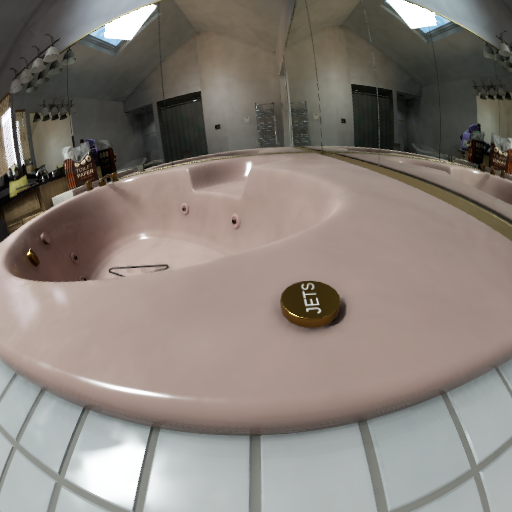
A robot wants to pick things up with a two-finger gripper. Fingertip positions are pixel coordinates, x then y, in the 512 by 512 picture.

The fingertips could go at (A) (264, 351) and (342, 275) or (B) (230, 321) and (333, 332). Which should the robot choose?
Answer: A

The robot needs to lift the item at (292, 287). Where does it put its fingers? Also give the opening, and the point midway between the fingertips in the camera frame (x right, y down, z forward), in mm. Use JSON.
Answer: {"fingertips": [[262, 303], [356, 308]], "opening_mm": 58, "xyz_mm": [32, 30, 131]}

